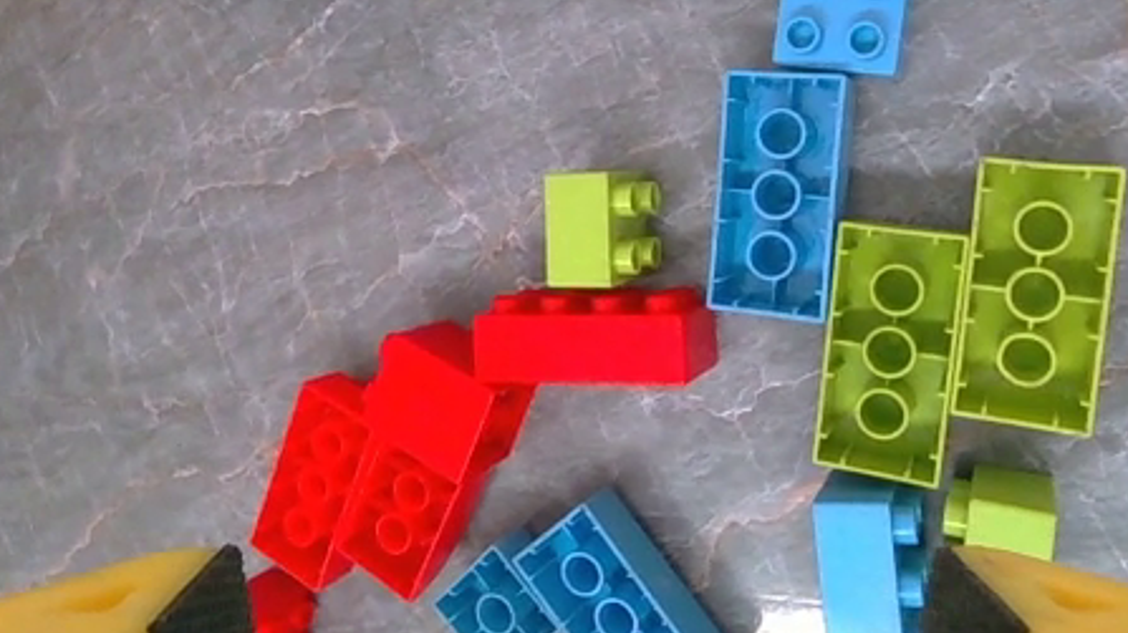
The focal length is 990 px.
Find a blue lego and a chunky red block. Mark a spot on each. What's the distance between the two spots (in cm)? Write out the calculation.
Blue lego: pixel (634, 621), depth ≈ 28.0 cm
Chunky red block: pixel (629, 336), depth ≈ 26.7 cm
Difference in the image plane ≈ 8.3 cm
Depth difference = 28.0 − 26.7 = 1.3 cm
Distance = √(difference in the image plane² + depth difference²) = √(8.3² + 1.3²) = 8.4 cm
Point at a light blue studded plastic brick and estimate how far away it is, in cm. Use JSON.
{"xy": [869, 520], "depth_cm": 24.3}
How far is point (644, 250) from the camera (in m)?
0.28
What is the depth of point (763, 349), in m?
0.28
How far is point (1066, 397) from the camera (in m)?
0.24
